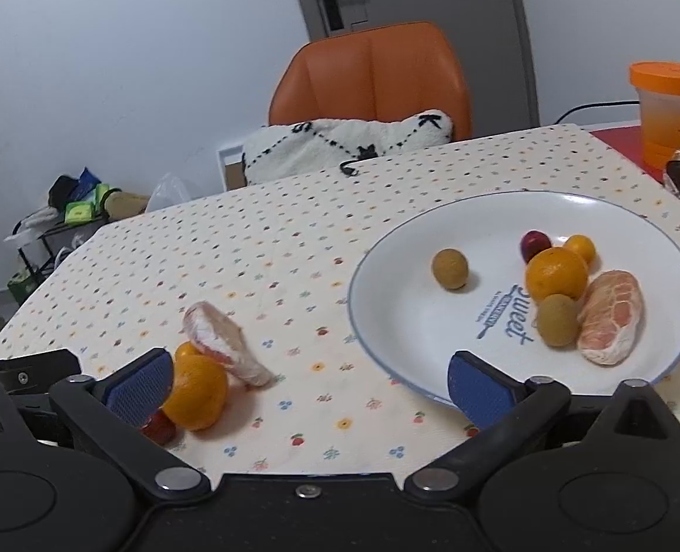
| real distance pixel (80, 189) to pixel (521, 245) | 1946 millimetres |
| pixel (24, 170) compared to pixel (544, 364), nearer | pixel (544, 364) |
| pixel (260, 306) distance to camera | 332 millimetres |
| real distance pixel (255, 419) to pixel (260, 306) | 113 millimetres |
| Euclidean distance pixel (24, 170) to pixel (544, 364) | 2366 millimetres |
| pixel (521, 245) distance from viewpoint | 280 millimetres |
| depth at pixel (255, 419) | 236 millimetres |
